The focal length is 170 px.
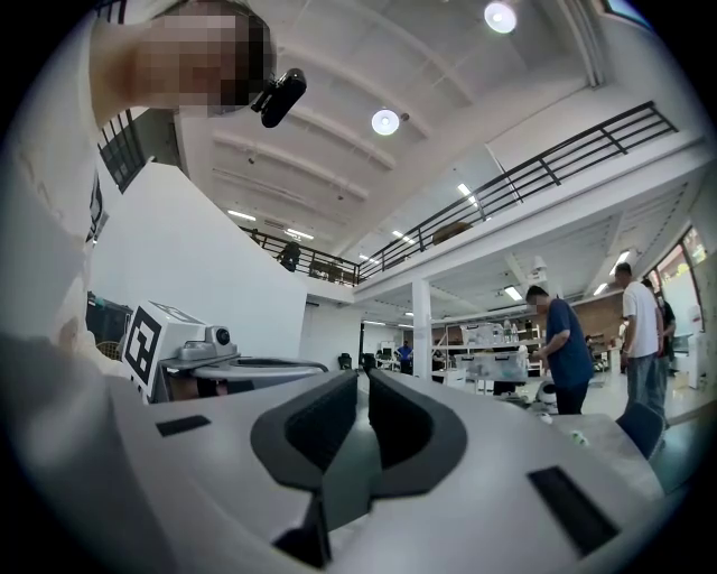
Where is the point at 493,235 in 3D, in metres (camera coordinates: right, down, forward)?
(1.889, -0.735, 2.018)

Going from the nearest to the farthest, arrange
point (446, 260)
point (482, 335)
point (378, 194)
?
point (482, 335) < point (446, 260) < point (378, 194)

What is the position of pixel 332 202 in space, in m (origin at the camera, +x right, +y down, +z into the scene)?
(-1.078, -3.108, 5.778)

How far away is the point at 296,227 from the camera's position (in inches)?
271.94

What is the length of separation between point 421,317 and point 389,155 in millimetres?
4657

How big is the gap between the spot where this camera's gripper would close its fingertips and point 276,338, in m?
2.58

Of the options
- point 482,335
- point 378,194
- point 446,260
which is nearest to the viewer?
point 482,335

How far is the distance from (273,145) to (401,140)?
3708mm

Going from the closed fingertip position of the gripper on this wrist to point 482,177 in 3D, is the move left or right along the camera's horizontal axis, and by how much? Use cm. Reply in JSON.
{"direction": "right", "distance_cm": 355.3}

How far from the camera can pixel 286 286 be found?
256.8cm

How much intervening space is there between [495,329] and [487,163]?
4.54 m

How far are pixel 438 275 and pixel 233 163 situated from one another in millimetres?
6894

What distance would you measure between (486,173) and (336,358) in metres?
7.51

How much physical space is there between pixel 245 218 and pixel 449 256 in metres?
7.69

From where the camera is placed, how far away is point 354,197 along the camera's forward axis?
557.2cm

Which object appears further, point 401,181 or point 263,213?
point 263,213

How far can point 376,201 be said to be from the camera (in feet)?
16.87

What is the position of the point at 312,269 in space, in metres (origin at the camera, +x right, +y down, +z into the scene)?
(-1.458, -0.517, 4.852)

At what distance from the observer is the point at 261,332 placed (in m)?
2.10

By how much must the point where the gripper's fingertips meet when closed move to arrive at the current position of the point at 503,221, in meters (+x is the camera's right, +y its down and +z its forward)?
(1.953, -0.956, 1.731)

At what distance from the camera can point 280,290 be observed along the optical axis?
247.1 centimetres

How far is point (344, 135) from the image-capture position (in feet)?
11.60

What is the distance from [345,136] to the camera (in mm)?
3564

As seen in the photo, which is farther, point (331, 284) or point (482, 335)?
point (331, 284)

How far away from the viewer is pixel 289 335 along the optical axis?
97.00 inches

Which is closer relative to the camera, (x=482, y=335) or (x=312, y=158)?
(x=482, y=335)

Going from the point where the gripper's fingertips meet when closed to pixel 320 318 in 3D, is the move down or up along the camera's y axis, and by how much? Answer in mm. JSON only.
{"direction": "down", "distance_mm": 1028}
